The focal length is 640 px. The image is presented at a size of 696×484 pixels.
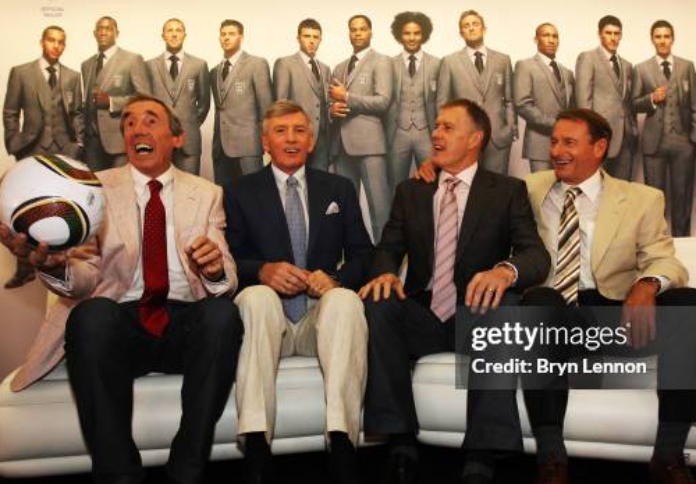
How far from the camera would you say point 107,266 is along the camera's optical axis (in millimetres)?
2332

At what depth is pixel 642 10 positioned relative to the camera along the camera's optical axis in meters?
3.68

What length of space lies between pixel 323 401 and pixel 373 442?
9.0 inches

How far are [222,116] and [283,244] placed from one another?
4.41 feet

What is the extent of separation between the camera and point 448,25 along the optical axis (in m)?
3.66

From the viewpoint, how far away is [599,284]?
7.80ft

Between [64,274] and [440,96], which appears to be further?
[440,96]

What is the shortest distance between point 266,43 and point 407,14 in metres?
0.81

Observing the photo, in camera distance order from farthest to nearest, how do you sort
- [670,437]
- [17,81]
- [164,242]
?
[17,81] → [164,242] → [670,437]

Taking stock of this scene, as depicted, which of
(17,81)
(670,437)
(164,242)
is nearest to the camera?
(670,437)

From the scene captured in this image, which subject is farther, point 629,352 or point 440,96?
point 440,96

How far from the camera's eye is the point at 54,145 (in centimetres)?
357

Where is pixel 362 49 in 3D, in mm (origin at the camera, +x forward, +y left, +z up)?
(3669, -85, 1096)

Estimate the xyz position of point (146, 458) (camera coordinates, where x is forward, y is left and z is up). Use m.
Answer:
(2.23, 0.69, -0.74)

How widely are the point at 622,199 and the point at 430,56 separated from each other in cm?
163

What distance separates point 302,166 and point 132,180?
0.68 m

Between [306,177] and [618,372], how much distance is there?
143 centimetres

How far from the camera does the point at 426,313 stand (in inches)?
91.6

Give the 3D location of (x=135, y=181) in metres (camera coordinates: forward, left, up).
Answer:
(2.48, 0.80, 0.23)

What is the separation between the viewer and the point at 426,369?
229 cm

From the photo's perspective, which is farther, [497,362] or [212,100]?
[212,100]

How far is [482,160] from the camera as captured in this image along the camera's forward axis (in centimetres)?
368

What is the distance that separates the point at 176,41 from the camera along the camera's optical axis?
3635 millimetres
